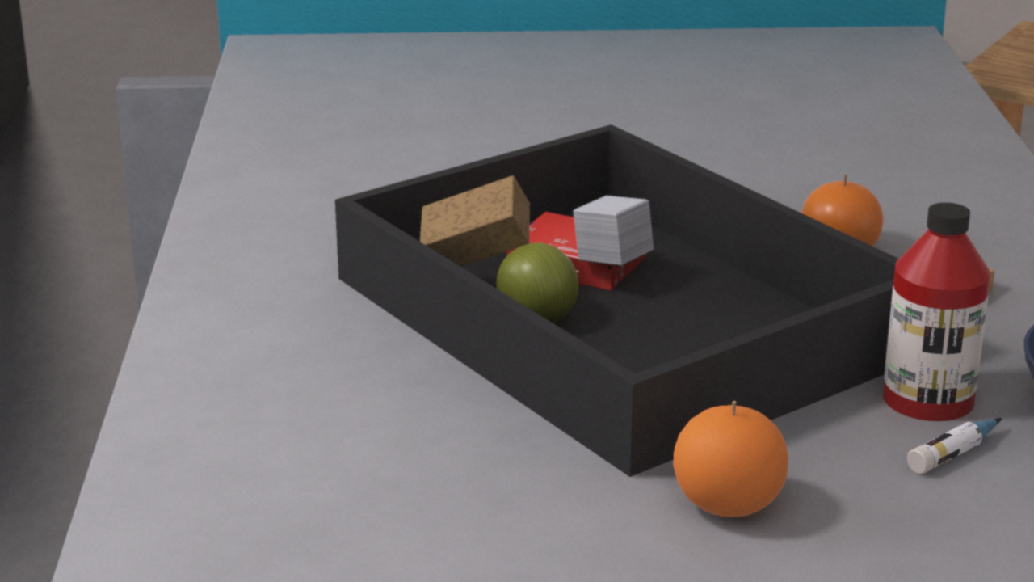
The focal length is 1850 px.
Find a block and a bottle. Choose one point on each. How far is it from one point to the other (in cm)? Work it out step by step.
Block: pixel (613, 230), depth ≈ 153.0 cm
Bottle: pixel (937, 321), depth ≈ 134.6 cm
Offset in the image plane ≈ 23.7 cm
Depth offset = 153.0 - 134.6 = 18.4 cm
Total distance = sqrt(offset in the image plane^2 + depth offset^2) = sqrt(23.7^2 + 18.4^2) = 30.0 cm
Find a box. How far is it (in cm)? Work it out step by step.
Position in the image: (477, 222)
Edges: (423, 243), (529, 206)
Apparent size = sqrt((529 - 423)^2 + (243 - 206)^2) = 112 px
Physical size ≈ 9.3 cm
Depth = focal length * physical size / apparent size = 1850 * 9.3 / 112 = 153.6 cm
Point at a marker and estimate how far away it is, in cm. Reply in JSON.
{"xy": [949, 445], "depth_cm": 132.0}
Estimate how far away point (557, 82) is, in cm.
205.3
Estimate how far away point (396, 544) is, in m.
1.24
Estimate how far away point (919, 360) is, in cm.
136.4
